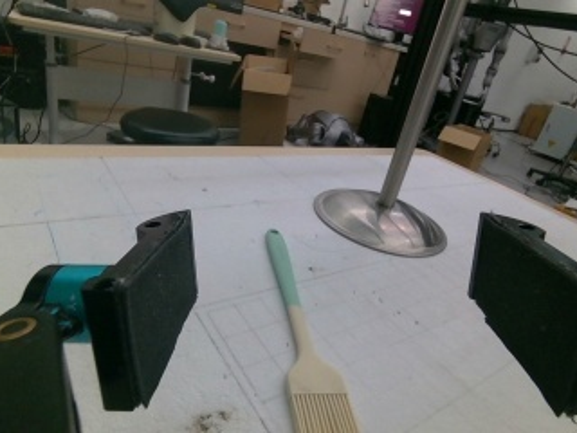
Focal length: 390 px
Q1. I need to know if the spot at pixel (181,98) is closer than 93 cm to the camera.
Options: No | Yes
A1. No

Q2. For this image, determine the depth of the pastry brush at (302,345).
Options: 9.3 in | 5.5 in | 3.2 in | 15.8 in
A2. 9.3 in

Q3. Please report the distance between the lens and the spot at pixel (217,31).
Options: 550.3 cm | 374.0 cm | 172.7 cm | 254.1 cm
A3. 172.7 cm

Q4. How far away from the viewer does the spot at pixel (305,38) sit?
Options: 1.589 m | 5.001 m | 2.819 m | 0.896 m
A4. 2.819 m

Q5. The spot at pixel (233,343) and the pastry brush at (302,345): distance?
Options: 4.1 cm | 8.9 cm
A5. 4.1 cm

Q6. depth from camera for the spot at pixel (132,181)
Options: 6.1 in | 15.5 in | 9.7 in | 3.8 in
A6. 15.5 in

